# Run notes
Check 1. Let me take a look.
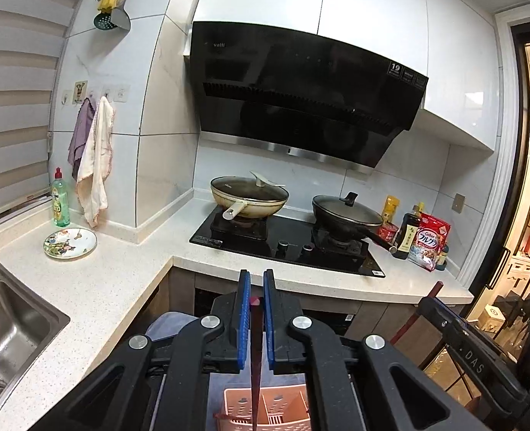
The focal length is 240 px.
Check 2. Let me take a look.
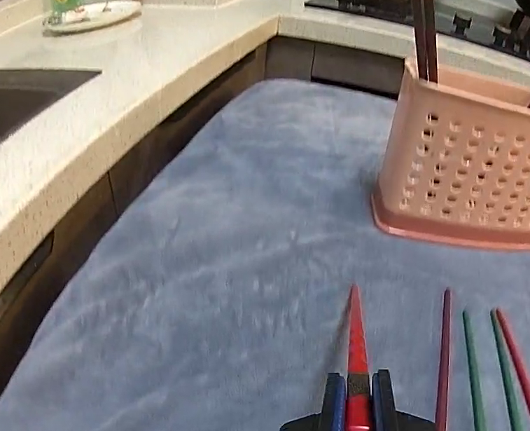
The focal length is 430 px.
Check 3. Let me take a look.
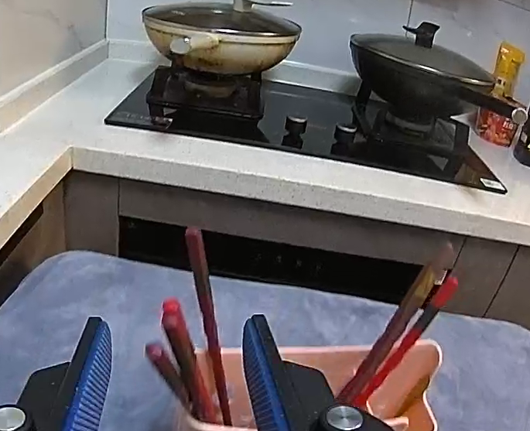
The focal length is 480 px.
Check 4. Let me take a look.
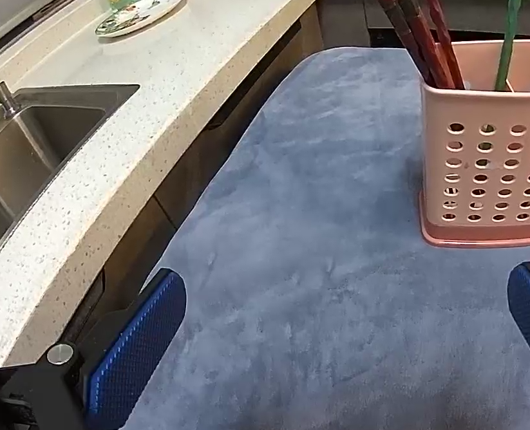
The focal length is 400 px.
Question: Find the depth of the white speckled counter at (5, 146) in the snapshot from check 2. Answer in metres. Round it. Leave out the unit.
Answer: 0.38

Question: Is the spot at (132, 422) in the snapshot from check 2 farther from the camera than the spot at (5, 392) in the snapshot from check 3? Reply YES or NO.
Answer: NO

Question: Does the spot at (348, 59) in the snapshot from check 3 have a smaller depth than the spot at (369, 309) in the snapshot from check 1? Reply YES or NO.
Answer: NO

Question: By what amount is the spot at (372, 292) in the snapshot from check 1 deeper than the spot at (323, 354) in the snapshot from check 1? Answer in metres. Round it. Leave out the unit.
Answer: 0.66

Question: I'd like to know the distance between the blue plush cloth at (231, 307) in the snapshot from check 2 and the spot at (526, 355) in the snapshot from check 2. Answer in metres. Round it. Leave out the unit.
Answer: 0.23

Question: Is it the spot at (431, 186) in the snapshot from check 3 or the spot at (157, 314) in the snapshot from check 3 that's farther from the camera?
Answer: spot at (431, 186) in the snapshot from check 3

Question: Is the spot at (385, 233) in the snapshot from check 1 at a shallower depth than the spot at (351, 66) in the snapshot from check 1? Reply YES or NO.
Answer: NO

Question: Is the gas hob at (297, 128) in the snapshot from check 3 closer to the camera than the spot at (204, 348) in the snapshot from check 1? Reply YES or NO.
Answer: NO

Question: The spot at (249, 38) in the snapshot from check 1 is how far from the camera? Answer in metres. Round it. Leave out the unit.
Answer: 0.65

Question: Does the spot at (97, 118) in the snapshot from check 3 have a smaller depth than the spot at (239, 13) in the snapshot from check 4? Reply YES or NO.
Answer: NO

